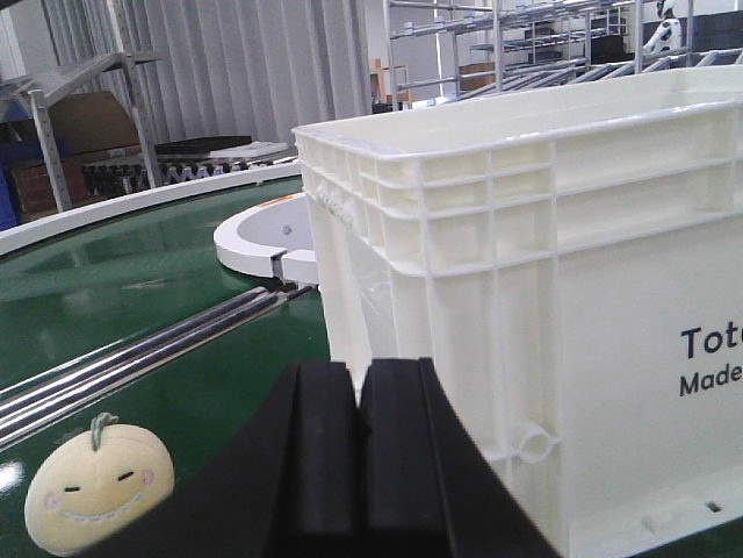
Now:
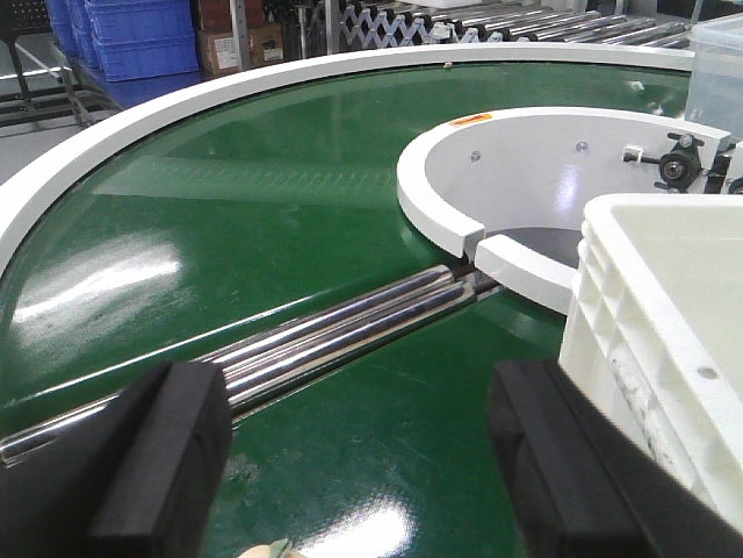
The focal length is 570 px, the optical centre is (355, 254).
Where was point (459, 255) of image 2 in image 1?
[270, 275]
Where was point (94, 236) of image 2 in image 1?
out of view
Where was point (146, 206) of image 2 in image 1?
out of view
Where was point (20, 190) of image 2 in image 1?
out of view
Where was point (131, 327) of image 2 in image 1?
out of view
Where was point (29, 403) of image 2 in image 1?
out of view
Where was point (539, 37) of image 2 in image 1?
hidden
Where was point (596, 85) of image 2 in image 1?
hidden
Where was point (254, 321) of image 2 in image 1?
[86, 355]
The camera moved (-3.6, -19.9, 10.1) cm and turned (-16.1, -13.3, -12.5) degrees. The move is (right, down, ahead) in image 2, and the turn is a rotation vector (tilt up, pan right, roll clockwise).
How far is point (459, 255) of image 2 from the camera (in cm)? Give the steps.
Same point in image 1: (270, 275)
Lens distortion: small
Corrected for the turn = (270, 275) rotated by (16.1, 13.3, 12.5) degrees = (418, 108)
Shift in y = 108 - 255 = -147 px
Pixels from centre = 108 - 254 = -146 px
Depth = (focal length * move down - pixels from centre * move ahead) / shift = (570 * (-19.9) - (-146) * 10.1) / (-147) = (-11343 - (-1474.6)) / (-147) = -9868.4 / (-147) = 67.1 cm
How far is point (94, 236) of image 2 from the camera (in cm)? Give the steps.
Same point in image 1: out of view, so can't triangulate
Depth: about 74.7 cm
